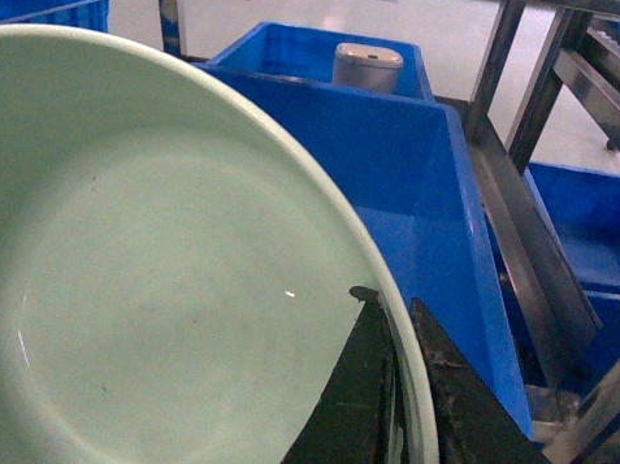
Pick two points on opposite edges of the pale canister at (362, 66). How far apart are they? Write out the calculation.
Physical size ≈ 12.5 cm
Endpoints: (335, 62), (399, 72)
Size in pixels = √((399 - 335)² + (72 - 62)²) = 65 px
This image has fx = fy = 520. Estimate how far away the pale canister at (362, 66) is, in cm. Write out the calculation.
Distance from the camera = focal length · physical size / size in pixels = 520 · 12.5 / 65 = 100.0 cm
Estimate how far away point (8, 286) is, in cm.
11.9
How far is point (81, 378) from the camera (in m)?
0.12
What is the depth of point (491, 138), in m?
1.01
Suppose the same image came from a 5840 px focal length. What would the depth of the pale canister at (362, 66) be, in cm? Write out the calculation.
Distance from the camera = focal length · physical size / size in pixels = 5840 · 12.5 / 65 = 1123.1 cm
